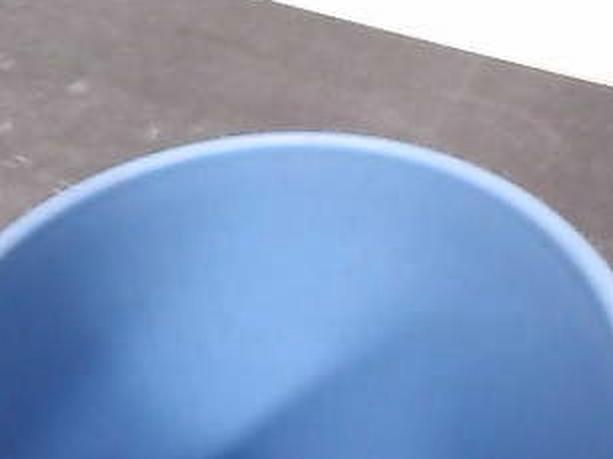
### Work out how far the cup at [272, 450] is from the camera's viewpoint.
142 mm from the camera.

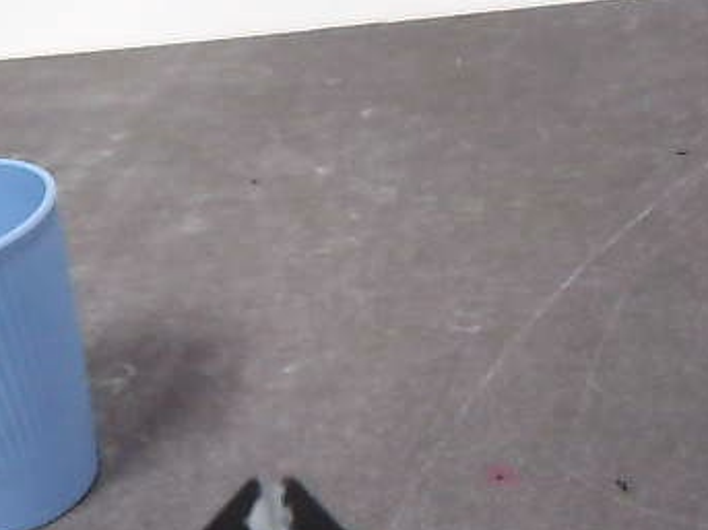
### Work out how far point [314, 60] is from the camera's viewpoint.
691 mm from the camera.

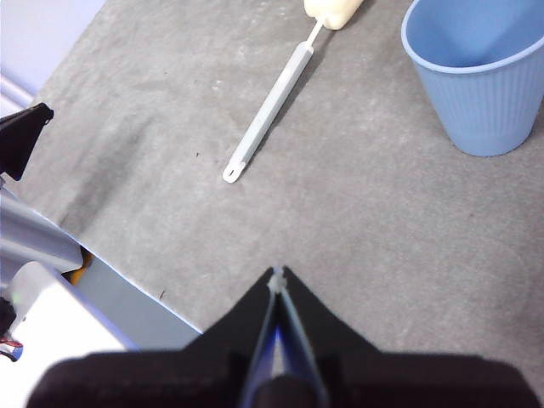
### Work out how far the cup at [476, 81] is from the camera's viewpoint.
203 mm from the camera.

